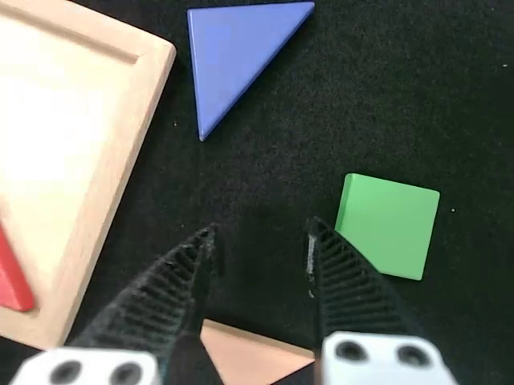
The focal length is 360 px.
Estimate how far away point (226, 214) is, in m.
0.144
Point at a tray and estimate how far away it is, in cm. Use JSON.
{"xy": [73, 144], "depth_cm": 14.1}
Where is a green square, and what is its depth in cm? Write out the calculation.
Pixel: (387, 227)
Edge pixels: (337, 216), (430, 236)
Apparent size = √((430 - 337)² + (236 - 216)²) = 95 px
Physical size ≈ 3.6 cm
Depth = focal length · physical size / apparent size = 360 · 3.6 / 95 = 13.6 cm
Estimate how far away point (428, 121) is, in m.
0.148
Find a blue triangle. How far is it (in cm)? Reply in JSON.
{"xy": [234, 52], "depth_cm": 13.6}
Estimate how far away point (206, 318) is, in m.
0.145
